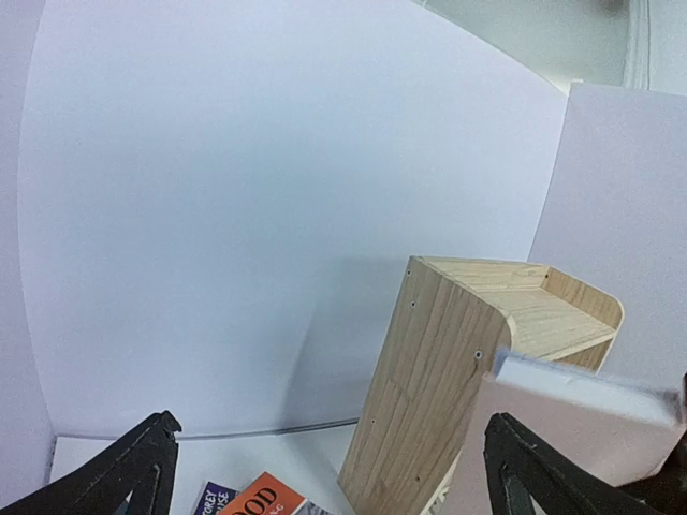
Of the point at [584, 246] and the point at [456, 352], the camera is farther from the point at [584, 246].
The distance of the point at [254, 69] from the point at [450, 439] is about 58.0 cm.
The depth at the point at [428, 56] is 60.5 cm.
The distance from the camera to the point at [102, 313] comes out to 51.5 cm.
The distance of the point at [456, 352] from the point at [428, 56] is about 52.7 cm.
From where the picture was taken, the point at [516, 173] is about 81.0 cm away.
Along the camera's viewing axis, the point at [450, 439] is 39.8 cm out.
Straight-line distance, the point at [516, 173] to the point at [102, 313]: 93.2 cm.
